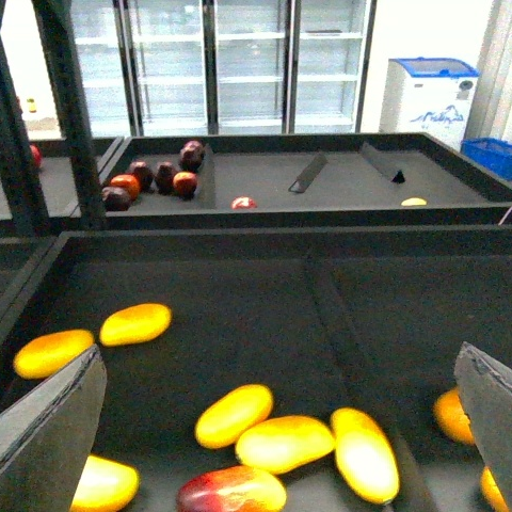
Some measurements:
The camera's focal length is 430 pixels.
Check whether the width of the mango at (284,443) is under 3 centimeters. No
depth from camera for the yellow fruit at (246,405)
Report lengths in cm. About 56.3 centimeters
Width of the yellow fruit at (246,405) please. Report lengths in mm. About 51 millimeters
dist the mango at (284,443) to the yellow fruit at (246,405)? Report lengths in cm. About 7.3 centimeters
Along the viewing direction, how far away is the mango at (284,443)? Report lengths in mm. About 512 millimeters
